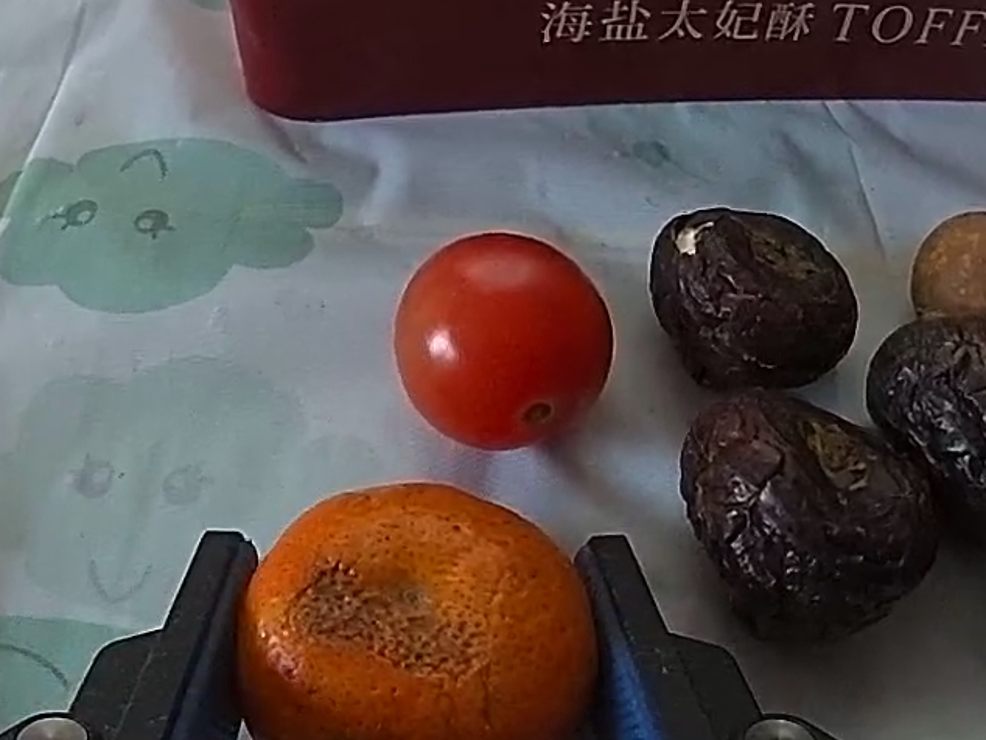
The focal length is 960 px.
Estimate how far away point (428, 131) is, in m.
0.18
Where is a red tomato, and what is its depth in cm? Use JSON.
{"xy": [504, 333], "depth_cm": 12.7}
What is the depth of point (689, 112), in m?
0.19
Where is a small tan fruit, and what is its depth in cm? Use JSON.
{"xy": [980, 271], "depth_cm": 13.5}
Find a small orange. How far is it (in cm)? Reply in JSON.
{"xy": [409, 635], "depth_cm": 9.3}
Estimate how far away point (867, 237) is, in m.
0.17
